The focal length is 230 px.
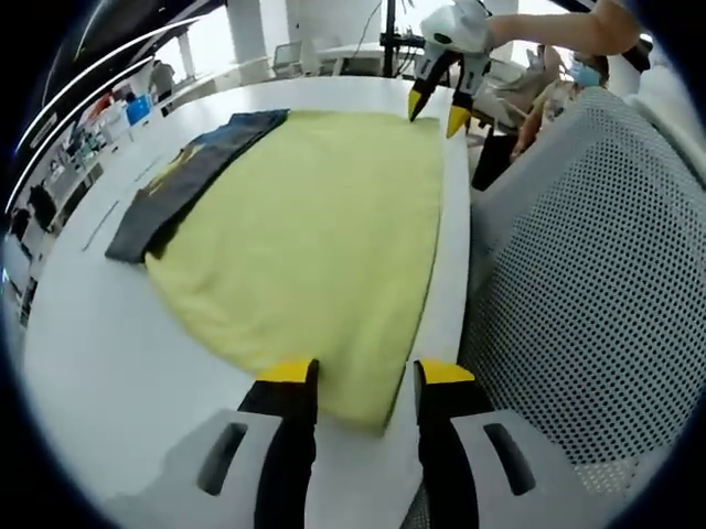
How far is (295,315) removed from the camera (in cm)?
13.7

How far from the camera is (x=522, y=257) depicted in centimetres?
13.2

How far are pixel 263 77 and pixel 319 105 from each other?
3.521 meters

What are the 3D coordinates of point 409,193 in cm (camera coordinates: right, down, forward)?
(4.1, -6.0, 19.8)

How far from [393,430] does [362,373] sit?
0.123 feet

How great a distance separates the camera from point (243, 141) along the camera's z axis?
0.271 m

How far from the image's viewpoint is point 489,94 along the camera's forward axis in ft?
3.585

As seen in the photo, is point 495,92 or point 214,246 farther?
point 495,92

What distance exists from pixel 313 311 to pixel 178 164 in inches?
13.90

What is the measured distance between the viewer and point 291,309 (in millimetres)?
139

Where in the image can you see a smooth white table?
(99, 364)

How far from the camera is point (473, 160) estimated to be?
4.652 feet

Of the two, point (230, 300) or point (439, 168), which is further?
point (439, 168)

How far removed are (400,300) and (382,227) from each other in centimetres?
6.0

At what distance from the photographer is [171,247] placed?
6.63 inches

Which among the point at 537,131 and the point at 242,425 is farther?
the point at 537,131

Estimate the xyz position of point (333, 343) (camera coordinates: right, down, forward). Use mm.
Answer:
(-17, 47, 127)

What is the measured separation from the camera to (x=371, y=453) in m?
0.092
